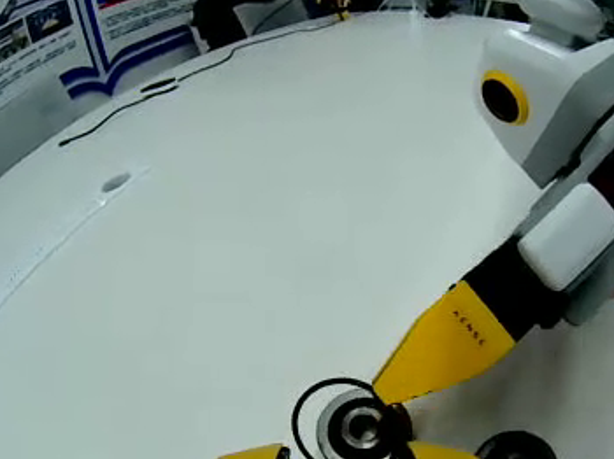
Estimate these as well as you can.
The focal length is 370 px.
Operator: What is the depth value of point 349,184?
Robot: 32.3 centimetres
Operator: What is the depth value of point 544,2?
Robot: 11.2 centimetres
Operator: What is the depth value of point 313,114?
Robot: 47.4 centimetres
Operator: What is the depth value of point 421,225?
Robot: 26.6 centimetres
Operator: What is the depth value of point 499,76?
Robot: 13.8 centimetres
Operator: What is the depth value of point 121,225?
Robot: 34.6 centimetres
